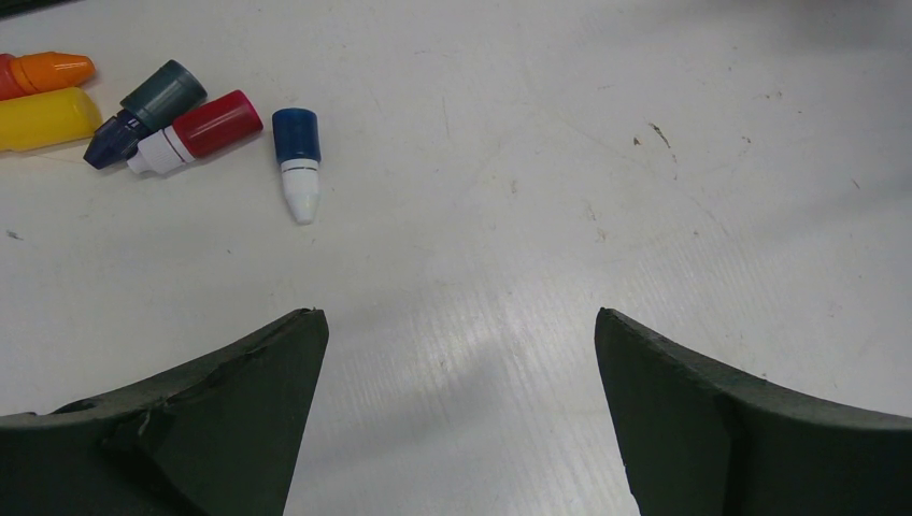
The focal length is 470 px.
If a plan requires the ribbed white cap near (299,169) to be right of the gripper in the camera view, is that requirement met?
no
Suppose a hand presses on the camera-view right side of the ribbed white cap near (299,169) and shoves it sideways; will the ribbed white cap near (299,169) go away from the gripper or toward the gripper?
away from the gripper
